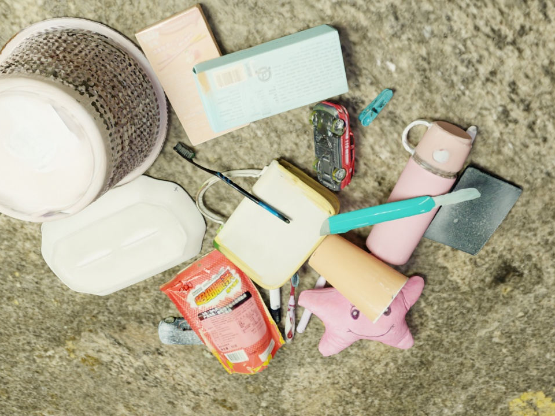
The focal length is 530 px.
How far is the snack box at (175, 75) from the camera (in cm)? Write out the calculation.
Opposite edges: (167, 17), (221, 135)
Actual span ~ 16.2 cm
Apparent span = sqrt((221 - 167)**2 + (135 - 17)**2) = 130 px
Depth = focal length * actual span / apparent span = 530 * 16.2 / 130 = 66.0 cm
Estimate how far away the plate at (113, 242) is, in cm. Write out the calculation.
Opposite edges: (49, 267), (194, 201)
Actual span ~ 23.8 cm
Apparent span = sqrt((194 - 49)**2 + (267 - 201)**2) = 159 px
Depth = focal length * actual span / apparent span = 530 * 23.8 / 159 = 79.3 cm
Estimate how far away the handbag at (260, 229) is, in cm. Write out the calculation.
Opposite edges: (312, 179), (244, 273)
Actual span ~ 16.3 cm
Apparent span = sqrt((312 - 244)**2 + (273 - 179)**2) = 116 px
Depth = focal length * actual span / apparent span = 530 * 16.3 / 116 = 74.5 cm
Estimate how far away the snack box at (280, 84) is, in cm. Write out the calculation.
Opposite edges: (201, 101), (342, 57)
Actual span ~ 17.6 cm
Apparent span = sqrt((342 - 201)**2 + (101 - 57)**2) = 148 px
Depth = focal length * actual span / apparent span = 530 * 17.6 / 148 = 63.0 cm
